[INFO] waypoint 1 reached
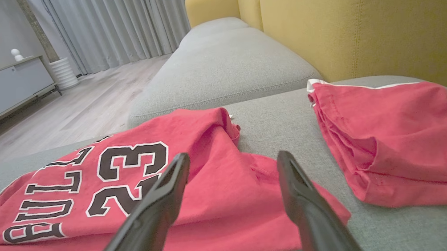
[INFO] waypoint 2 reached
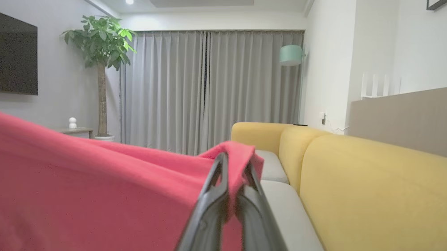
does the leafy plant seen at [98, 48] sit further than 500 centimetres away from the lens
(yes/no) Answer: no
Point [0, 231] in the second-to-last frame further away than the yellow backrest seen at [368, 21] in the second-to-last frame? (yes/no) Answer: no
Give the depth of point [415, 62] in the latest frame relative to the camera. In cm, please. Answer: The picture puts point [415, 62] in the latest frame at a depth of 119.6 centimetres.
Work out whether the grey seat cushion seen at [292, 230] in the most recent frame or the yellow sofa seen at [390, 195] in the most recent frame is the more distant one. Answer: For the grey seat cushion seen at [292, 230] in the most recent frame versus the yellow sofa seen at [390, 195] in the most recent frame, the deeper object is the grey seat cushion.
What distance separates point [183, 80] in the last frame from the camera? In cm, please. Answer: In camera coordinates, point [183, 80] in the last frame has a depth of 364.7 centimetres.
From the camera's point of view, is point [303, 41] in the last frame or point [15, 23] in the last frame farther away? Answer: From the camera's viewpoint, the farther of point [15, 23] in the last frame and point [303, 41] in the last frame is point [303, 41] in the last frame.
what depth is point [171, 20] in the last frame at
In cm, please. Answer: In camera coordinates, point [171, 20] in the last frame has a depth of 359.4 centimetres.
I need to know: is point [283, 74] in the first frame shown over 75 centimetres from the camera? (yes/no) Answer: no
